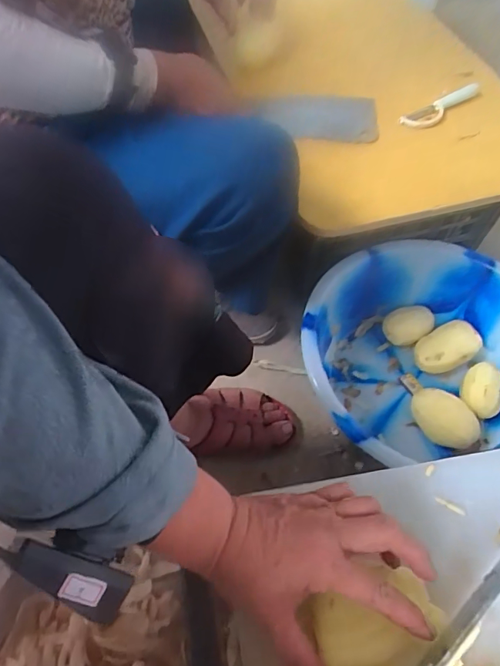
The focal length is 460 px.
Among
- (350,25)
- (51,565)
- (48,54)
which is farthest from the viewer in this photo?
(350,25)

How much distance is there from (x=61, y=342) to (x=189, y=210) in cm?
24.6

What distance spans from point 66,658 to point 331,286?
1.851 feet

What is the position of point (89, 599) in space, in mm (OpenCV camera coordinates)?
(-91, 151, 262)

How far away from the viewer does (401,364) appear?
74.9 cm

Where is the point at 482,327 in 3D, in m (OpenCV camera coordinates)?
(0.378, -0.008, 0.751)

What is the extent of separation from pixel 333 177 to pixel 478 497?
39.4 centimetres

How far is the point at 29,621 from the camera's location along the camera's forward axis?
51.5 centimetres

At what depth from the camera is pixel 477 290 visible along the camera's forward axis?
74.1cm

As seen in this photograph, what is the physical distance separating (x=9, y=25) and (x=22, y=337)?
0.938 ft

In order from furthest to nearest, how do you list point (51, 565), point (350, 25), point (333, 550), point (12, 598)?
1. point (350, 25)
2. point (12, 598)
3. point (333, 550)
4. point (51, 565)

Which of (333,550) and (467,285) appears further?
(467,285)

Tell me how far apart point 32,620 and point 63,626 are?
0.04m

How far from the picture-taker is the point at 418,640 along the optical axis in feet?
0.97

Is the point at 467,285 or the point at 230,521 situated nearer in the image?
the point at 230,521

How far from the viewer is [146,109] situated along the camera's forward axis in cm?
52.0

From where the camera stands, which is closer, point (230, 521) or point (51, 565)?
point (51, 565)

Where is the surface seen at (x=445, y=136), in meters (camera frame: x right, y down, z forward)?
(0.271, -0.272, 0.640)

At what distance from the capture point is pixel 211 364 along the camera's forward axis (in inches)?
19.43

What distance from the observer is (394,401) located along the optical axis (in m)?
0.72

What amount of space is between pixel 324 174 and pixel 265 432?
1.155 feet

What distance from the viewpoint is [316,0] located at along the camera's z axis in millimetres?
658

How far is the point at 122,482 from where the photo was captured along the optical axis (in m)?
0.24
